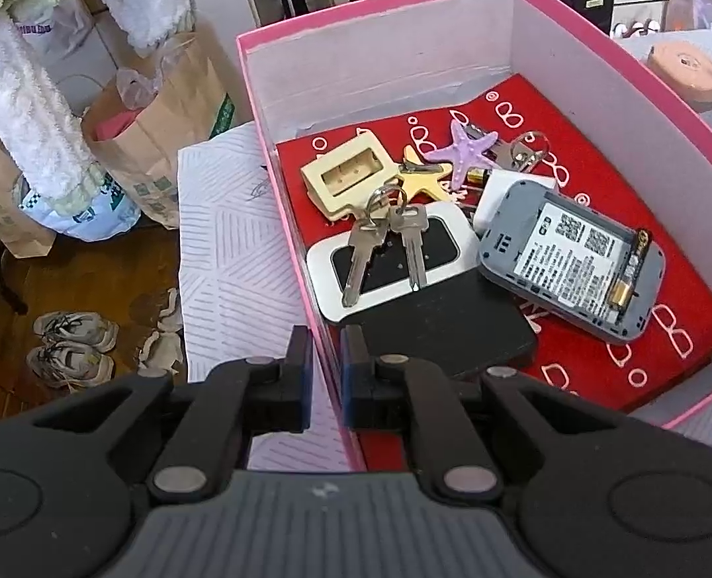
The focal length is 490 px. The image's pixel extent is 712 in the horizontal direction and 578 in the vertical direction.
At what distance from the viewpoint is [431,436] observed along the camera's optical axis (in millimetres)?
73

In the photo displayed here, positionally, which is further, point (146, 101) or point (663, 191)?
point (146, 101)

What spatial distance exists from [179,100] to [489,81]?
27.20 inches

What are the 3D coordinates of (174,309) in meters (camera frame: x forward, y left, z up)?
(1.050, 0.402, -0.053)

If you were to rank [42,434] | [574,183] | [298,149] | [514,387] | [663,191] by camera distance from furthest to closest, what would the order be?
[298,149]
[574,183]
[663,191]
[514,387]
[42,434]

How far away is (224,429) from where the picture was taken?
75mm

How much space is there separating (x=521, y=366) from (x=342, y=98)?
220mm

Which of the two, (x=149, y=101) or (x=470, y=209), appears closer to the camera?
(x=470, y=209)

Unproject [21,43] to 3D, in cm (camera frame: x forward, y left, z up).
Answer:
(49.0, 45.1, 31.7)

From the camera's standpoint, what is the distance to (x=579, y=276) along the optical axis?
23.4 centimetres

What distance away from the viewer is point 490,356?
0.766 feet

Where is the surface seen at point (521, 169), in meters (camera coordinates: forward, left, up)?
(0.297, -0.106, 0.074)

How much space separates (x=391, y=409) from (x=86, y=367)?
3.525 ft

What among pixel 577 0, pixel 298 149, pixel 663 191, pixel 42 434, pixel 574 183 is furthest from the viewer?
pixel 577 0

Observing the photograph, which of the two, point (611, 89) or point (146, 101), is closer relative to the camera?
point (611, 89)

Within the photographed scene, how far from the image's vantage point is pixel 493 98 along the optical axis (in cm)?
33.9

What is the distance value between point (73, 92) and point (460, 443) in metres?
1.32

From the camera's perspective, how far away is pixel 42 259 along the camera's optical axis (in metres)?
1.21

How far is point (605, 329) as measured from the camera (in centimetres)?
22.3

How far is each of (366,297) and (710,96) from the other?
0.35 meters

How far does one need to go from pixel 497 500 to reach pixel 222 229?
28.8 centimetres

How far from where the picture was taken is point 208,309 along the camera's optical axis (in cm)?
28.4

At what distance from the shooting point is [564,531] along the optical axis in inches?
1.91
